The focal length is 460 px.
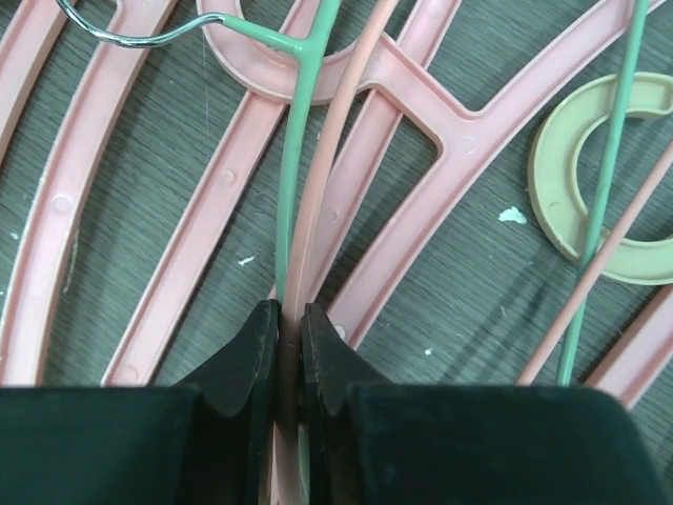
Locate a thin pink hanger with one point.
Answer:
(311,253)

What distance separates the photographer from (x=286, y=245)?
0.510 ft

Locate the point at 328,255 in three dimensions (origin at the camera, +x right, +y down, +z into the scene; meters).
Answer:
(-0.003, 0.001, 0.174)

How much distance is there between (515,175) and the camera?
18.7 centimetres

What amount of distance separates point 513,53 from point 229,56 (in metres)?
0.114

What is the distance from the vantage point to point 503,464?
3.2 cm

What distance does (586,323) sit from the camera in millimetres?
183

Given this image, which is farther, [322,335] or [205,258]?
[205,258]

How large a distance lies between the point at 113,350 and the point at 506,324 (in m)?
0.152

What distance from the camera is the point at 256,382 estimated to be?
0.080 m

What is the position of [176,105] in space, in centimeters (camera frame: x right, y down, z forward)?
(-6.5, -5.9, 17.8)

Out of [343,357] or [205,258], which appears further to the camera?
[205,258]

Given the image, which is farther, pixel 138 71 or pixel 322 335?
pixel 138 71

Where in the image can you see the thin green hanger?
[283,211]

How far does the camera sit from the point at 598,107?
0.602ft

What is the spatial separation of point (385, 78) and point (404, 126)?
0.067ft

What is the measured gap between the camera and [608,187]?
18.4 centimetres

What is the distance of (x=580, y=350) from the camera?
182 mm

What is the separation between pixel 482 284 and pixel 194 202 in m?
0.115
